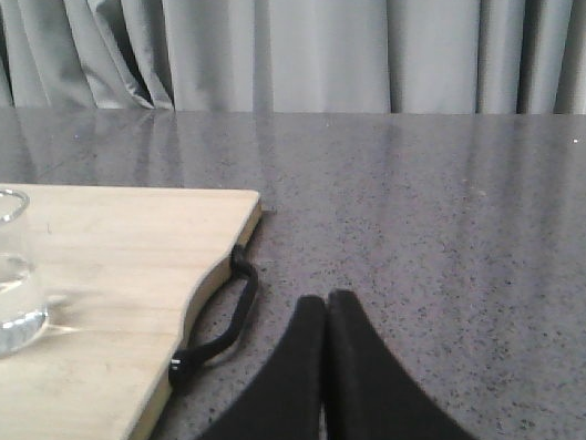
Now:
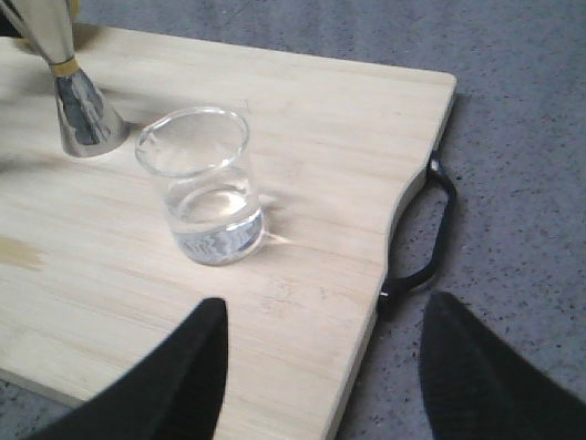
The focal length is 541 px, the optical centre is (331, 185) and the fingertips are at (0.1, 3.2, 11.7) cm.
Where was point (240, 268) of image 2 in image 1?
[14, 360]
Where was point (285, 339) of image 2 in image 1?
[57, 414]
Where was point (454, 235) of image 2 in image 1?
[257, 313]
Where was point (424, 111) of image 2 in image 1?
[229, 216]
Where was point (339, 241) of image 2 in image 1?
[132, 321]
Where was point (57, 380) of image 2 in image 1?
out of view
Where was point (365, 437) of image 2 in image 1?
out of view
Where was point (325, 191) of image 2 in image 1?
[122, 284]
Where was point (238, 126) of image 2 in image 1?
[15, 199]
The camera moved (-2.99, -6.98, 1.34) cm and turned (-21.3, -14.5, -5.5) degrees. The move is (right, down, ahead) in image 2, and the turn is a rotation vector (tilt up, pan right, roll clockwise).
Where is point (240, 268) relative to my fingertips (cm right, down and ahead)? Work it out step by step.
Same point in image 1: (14, 360)
Lens distortion: small
Corrected for the turn = (14, 360) rotated by (21.3, 14.5, 5.5) degrees = (182, 125)
Shift in y = 125 - 268 = -143 px
Pixels from centre = 125 - 185 = -60 px
Depth = (focal length × move down - pixels from centre × move ahead) / shift = (541 × (-6.98) - (-60) × 1.34) / (-143) = (-3776.18 - (-80.4)) / (-143) = -3695.78 / (-143) = 25.8 cm
Right of the camera = (x - centre x) × depth / focal length = (240 - 331) × 25.8 / 541 = -4.3 cm
Down from the camera = (y - centre y) × depth / focal length = (268 - 185) × 25.8 / 541 = 4.0 cm
From the fingertips = (right, down, depth) - fingertips = (-4.3, 4.0, 25.8) - (0.1, 3.2, 11.7) = (-4.4, 0.8, 14.1) cm
If I closed now, would that point be between the fingertips? no
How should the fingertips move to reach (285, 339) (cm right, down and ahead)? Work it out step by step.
Same point in image 1: (57, 414)
Lens distortion: small
Corrected for the turn = (57, 414) rotated by (21.3, 14.5, 5.5) degrees = (217, 174)
Shift in y = 174 - 339 = -165 px
Pixels from centre = 174 - 185 = -11 px
Depth = (focal length × move down - pixels from centre × move ahead) / shift = (541 × (-6.98) - (-11) × 1.34) / (-165) = (-3776.18 - (-14.74)) / (-165) = -3761.44 / (-165) = 22.8 cm
Right of the camera = (x - centre x) × depth / focal length = (285 - 331) × 22.8 / 541 = -1.9 cm
Down from the camera = (y - centre y) × depth / focal length = (339 - 185) × 22.8 / 541 = 6.5 cm
From the fingertips = (right, down, depth) - fingertips = (-1.9, 6.5, 22.8) - (0.1, 3.2, 11.7) = (-2.0, 3.3, 11.1) cm
If I closed now, would that point be between the fingertips? no
